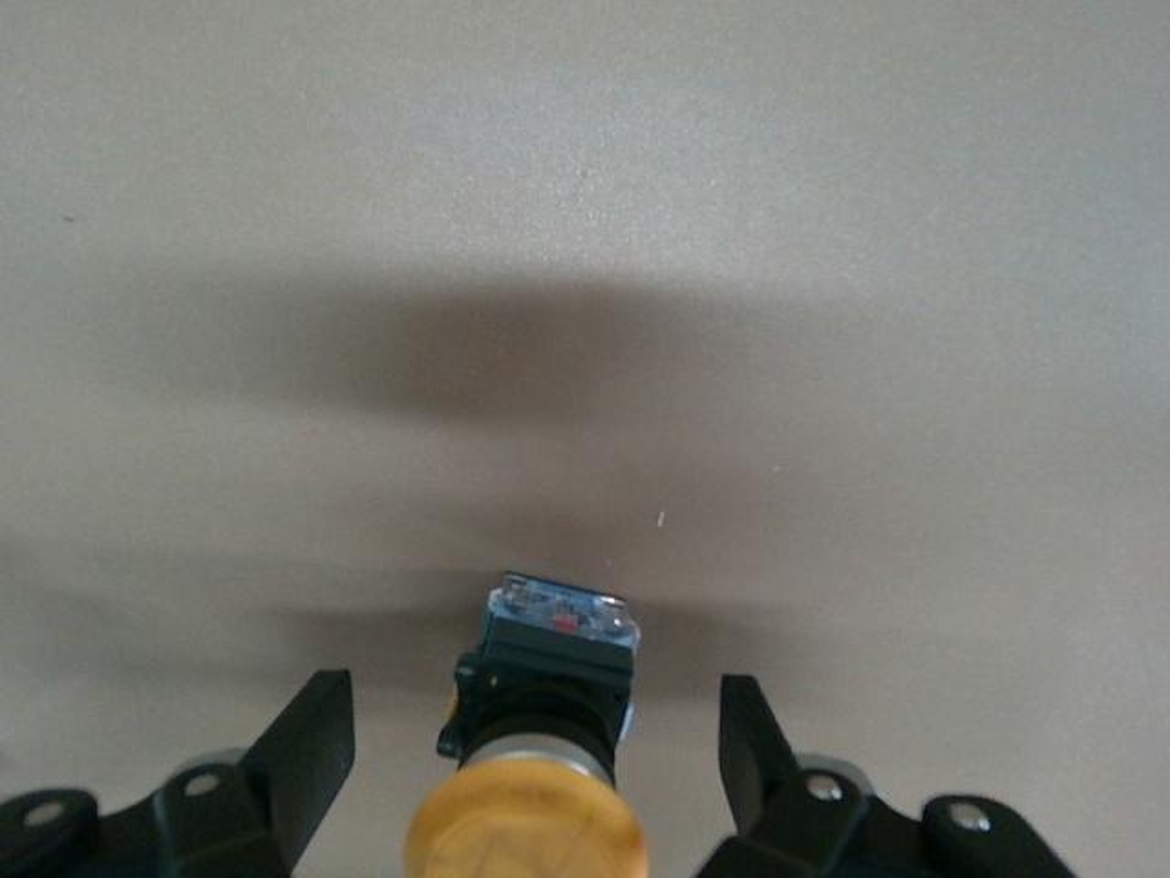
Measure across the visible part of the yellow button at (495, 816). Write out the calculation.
Real span ≈ 3.4 cm
Edge pixels: (414, 816), (635, 816)
Span in pixels = 635 − 414 = 221 px
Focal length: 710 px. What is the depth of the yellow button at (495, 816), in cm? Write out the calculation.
Depth = focal length × real span / span in pixels = 710 × 3.4 / 221 = 10.9 cm
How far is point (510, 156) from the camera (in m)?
0.157
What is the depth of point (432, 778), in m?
0.192
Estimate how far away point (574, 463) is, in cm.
17.3
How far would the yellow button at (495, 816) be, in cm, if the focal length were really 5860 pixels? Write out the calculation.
Depth = focal length × real span / span in pixels = 5860 × 3.4 / 221 = 90.2 cm
